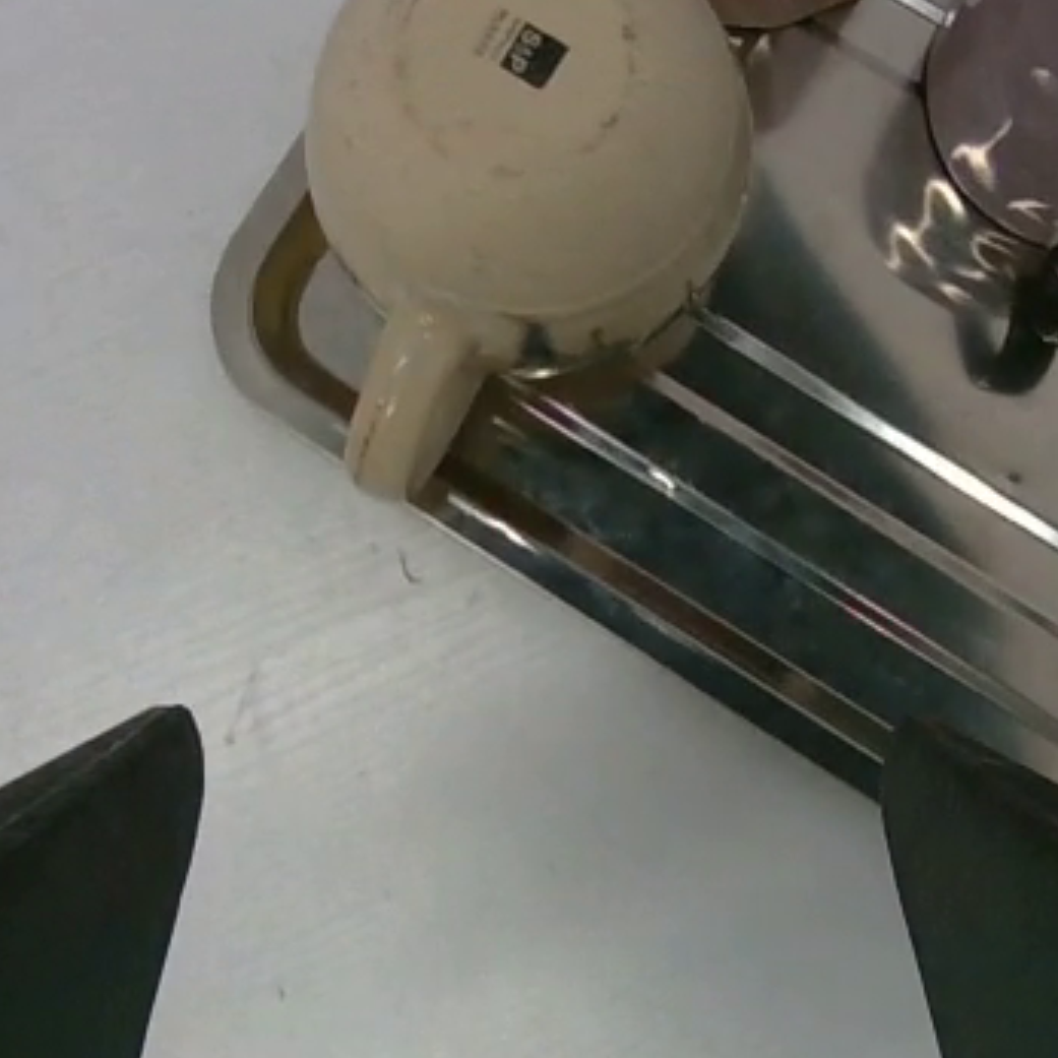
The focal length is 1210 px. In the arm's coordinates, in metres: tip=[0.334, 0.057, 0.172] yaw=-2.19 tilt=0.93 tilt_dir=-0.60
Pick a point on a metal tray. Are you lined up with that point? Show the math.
Metal tray: pixel (876, 684)
Going straight down, the gripper lands at: (563, 698)
Offset right in the image: about 0.084 m
Offset up in the image: about 0.005 m
Image right, in the arm's axes = (cos(yaw), sin(yaw)) = (cos(-2.19), sin(-2.19)) = (-0.580, -0.814)
Image up, in the arm's axes = (-sin(yaw), cos(yaw)) = (0.814, -0.580)
Move = offset right * image right + offset up * image up = 0.084 * (-0.580, -0.814) + 0.005 * (0.814, -0.580) = (-0.045, -0.071) m
Target = tip + move = (0.334, 0.057) + (-0.045, -0.071) = (0.289, -0.014) m
Length of the move = sqrt((-0.045)^2 + (-0.071)^2) = 0.084 m
Lined up (within 0.02 m)? 0.084 >= 0.02, so no
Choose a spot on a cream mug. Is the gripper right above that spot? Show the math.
Cream mug: pixel (529, 120)
Going straight down, the gripper lands at: (563, 698)
Offset right in the image: about -0.007 m
Offset up in the image: about 0.118 m
Image right, in the arm's axes = (cos(yaw), sin(yaw)) = (cos(-2.19), sin(-2.19)) = (-0.580, -0.814)
Image up, in the arm's axes = (-sin(yaw), cos(yaw)) = (0.814, -0.580)
Move = offset right * image right + offset up * image up = -0.007 * (-0.580, -0.814) + 0.118 * (0.814, -0.580) = (0.100, -0.063) m
Target = tip + move = (0.334, 0.057) + (0.100, -0.063) = (0.434, -0.006) m
Length of the move = sqrt(0.100^2 + (-0.063)^2) = 0.118 m
Lined up (within 0.02 m)? 0.118 >= 0.02, so no
